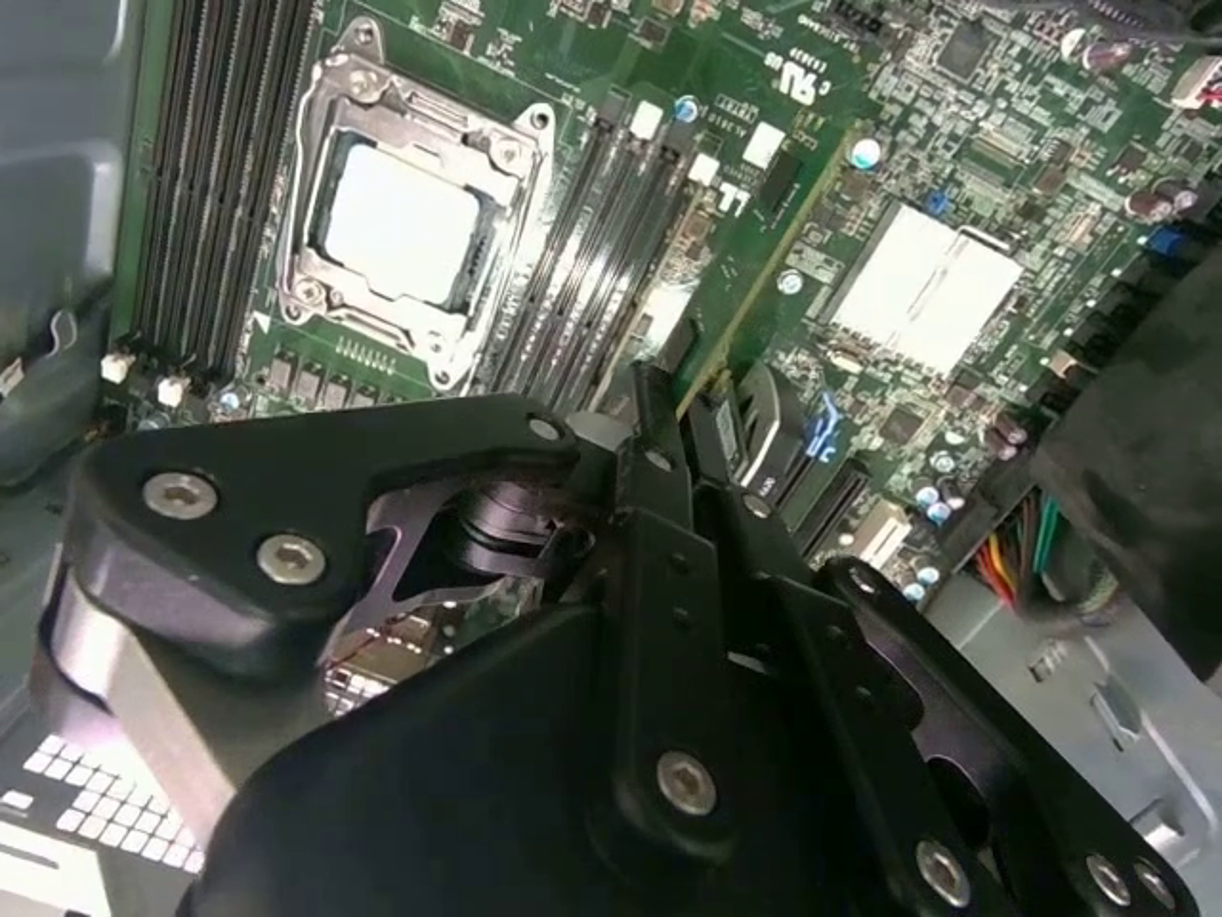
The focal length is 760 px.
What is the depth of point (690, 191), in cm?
23.4
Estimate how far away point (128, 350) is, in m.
0.264
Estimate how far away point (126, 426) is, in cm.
29.4
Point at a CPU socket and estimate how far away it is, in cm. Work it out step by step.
Location: (417, 191)
Edges: (344, 325), (450, 99)
Apparent span = sqrt((450 - 344)^2 + (325 - 99)^2) = 250 px
Real span: about 8.3 cm
Distance from the camera = focal length * real span / apparent span = 760 * 8.3 / 250 = 25.2 cm
